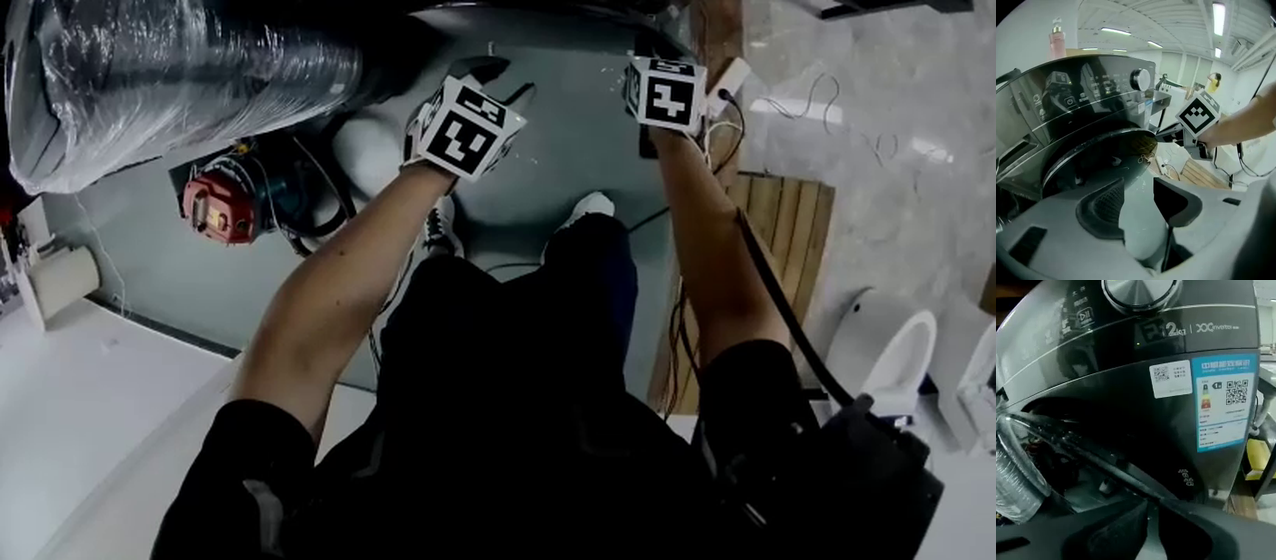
**Question:** Which lies at the greater depth: the spot at column 1190, row 407 or the dark washing machine near column 1163, row 340?
**Answer:** spot at column 1190, row 407

**Question:** depth of the spot at column 1208, row 484
Measure in inches. Number only.
**Answer:** 7.5

**Question:** What's the distance between the spot at column 1052, row 375 and the dark washing machine near column 1163, row 340 in inches? Number only.
**Answer:** 5.5

**Question:** The spot at column 1208, row 484 and the spot at column 1138, row 318: distance in inches? Number only.
**Answer:** 9.6

